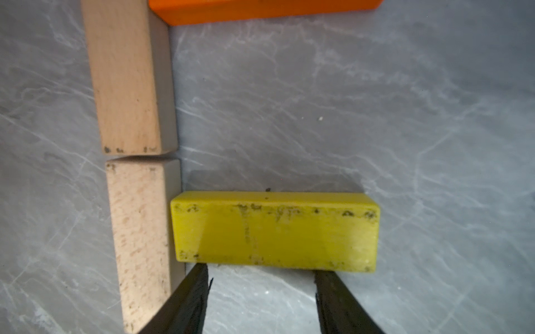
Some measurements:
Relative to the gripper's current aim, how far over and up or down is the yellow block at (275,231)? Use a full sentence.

Along its own axes, the gripper should go toward the yellow block at (275,231) by 0.5 cm right and 2.8 cm up.

